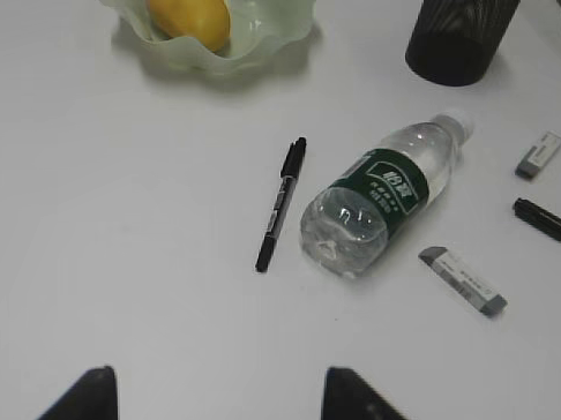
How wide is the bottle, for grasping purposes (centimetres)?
5.4cm.
